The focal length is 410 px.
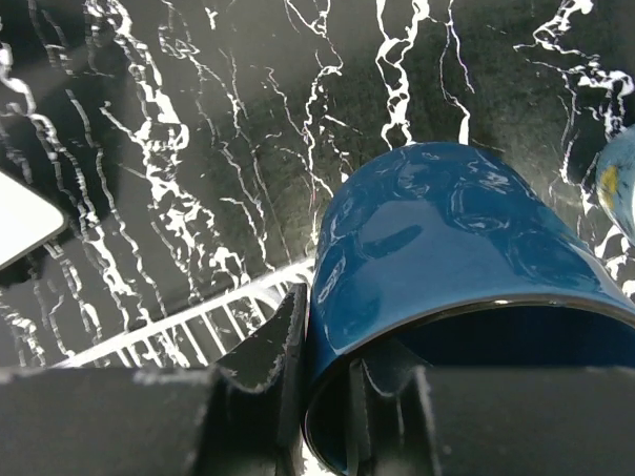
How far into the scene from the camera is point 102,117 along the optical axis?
37.7 centimetres

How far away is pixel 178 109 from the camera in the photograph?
35.3cm

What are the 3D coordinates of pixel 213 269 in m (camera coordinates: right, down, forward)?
(-0.095, 0.029, 0.382)

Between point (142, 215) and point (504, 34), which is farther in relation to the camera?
point (142, 215)

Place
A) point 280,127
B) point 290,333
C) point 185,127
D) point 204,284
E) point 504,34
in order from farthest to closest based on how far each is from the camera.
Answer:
point 204,284, point 185,127, point 280,127, point 504,34, point 290,333

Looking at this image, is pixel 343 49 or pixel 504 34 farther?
pixel 343 49

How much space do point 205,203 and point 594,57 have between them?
1.011ft

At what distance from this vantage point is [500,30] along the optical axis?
0.877 feet

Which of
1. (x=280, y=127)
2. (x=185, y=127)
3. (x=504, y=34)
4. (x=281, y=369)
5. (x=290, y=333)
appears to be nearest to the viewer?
(x=281, y=369)

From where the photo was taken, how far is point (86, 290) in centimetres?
43.8

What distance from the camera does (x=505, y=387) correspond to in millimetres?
33

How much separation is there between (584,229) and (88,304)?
1.530ft

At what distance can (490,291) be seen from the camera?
0.266 ft

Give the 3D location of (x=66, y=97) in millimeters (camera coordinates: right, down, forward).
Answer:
(-231, -130, 384)

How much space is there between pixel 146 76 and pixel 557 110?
0.321 m

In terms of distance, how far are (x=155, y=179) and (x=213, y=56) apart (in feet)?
0.397

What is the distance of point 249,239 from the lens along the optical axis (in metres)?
0.363

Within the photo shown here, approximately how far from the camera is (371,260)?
102mm

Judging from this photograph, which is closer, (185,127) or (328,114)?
(328,114)

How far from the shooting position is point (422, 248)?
0.317 feet

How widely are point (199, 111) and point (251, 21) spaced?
83 millimetres

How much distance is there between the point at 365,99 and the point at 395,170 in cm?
19.0

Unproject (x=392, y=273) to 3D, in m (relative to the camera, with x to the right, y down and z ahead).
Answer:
(0.017, 0.008, 0.094)
